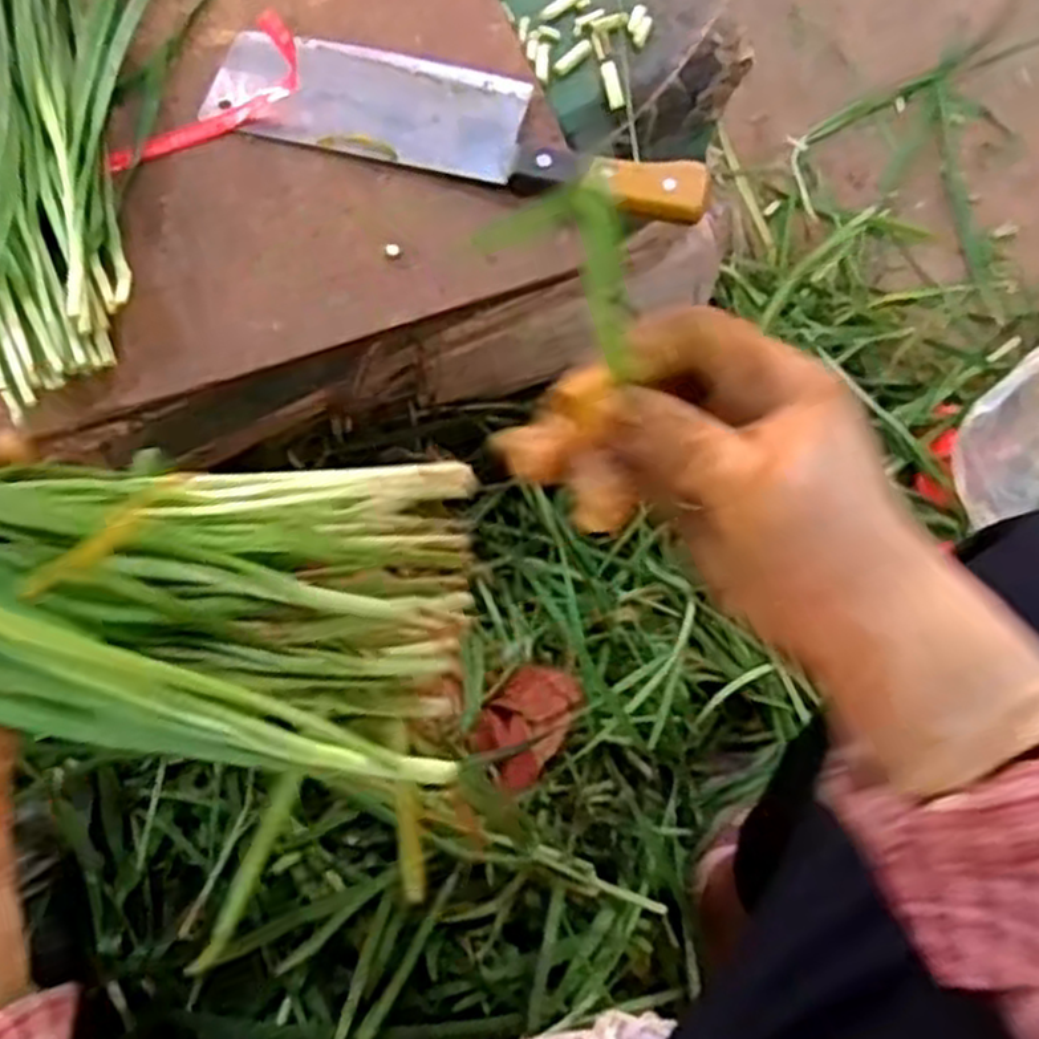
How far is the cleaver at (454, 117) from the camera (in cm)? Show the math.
Opposite edges: (216, 71), (707, 176)
True size ≈ 26.4 cm
Size in the image = √((707 − 216)² + (176 − 71)²) = 502 px
Focal length ≈ 1030 px
Distance = focal length × true size ÷ size in the image = 1030 × 26.4 ÷ 502 = 54.2 cm
